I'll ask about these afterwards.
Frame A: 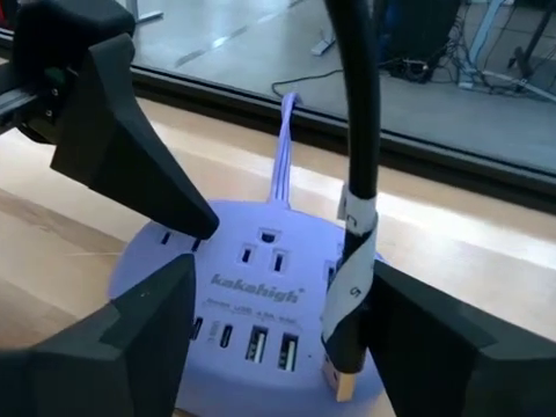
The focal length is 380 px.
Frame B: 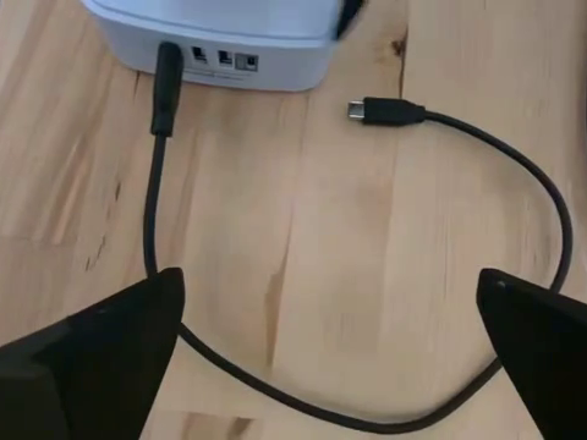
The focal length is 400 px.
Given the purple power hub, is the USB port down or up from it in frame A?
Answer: down
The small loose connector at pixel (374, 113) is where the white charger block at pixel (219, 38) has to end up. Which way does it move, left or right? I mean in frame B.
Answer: right
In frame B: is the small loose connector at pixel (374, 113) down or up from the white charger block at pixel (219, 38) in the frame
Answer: down
